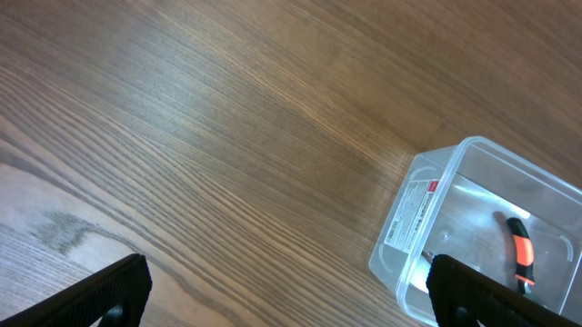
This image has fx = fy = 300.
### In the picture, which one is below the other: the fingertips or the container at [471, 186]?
The fingertips.

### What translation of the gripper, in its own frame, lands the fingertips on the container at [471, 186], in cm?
right: 23.6 / down: 12.3 / forward: 26.2

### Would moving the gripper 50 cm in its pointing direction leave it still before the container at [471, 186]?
No.

